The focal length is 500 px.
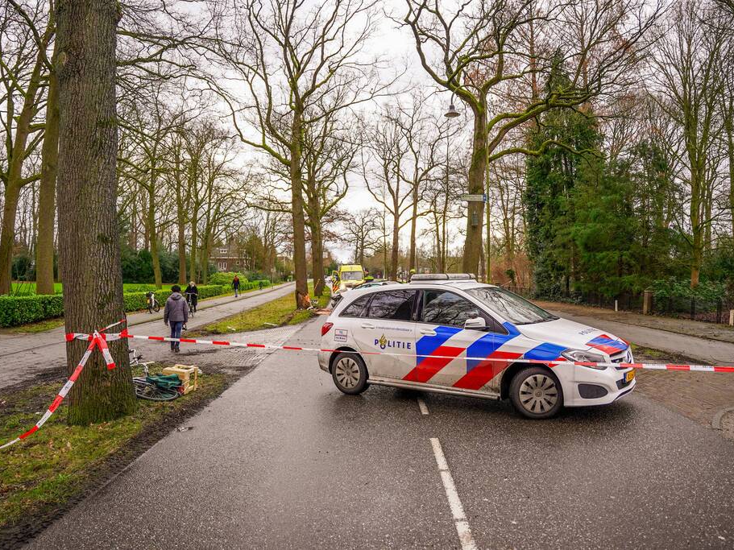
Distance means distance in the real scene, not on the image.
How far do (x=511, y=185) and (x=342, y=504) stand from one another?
115ft

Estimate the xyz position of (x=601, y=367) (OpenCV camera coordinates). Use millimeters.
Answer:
(2692, 1064, 5683)

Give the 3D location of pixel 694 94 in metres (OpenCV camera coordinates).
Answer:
(12.42, -6.85, 18.79)

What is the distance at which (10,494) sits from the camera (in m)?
4.08

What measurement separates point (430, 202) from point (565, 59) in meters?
21.8

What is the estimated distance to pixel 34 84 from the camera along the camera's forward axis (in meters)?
17.9

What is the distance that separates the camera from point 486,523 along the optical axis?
3.51 m

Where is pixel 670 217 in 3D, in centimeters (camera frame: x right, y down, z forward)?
(1249, -238, 2035)

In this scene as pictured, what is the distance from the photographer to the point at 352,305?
760 cm

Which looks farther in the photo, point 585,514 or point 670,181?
point 670,181

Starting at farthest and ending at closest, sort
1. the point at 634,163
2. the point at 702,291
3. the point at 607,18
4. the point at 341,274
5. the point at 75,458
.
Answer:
the point at 341,274 > the point at 634,163 > the point at 702,291 > the point at 607,18 > the point at 75,458

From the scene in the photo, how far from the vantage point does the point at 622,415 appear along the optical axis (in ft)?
19.7

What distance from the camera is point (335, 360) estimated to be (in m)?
7.48

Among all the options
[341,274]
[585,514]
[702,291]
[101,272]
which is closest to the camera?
[585,514]

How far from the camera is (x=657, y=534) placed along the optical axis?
3.31 metres

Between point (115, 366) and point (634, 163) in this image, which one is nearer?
point (115, 366)

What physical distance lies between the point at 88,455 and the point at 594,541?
4530 millimetres

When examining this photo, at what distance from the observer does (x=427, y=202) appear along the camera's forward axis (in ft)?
123

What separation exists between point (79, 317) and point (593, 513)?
18.1 ft

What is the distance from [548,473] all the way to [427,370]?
2.41m

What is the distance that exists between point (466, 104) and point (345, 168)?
12.3 meters

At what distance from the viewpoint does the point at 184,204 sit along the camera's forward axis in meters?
35.2

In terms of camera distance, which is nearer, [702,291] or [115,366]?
[115,366]
